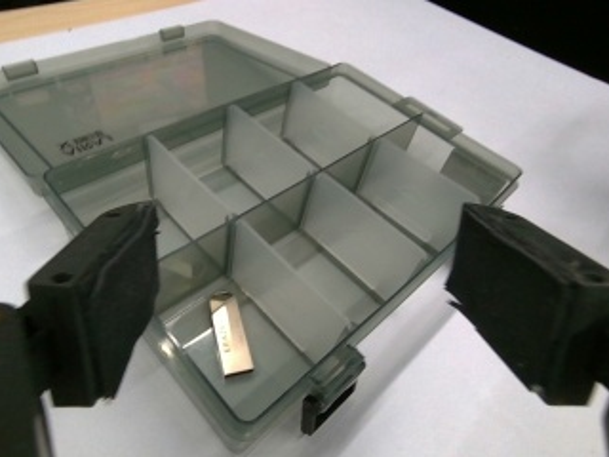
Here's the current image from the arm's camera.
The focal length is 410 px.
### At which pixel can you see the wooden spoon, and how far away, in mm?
Can't see any wooden spoon.

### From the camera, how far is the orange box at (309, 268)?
Not in this picture.

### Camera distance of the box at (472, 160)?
239mm.

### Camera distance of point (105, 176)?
180mm.

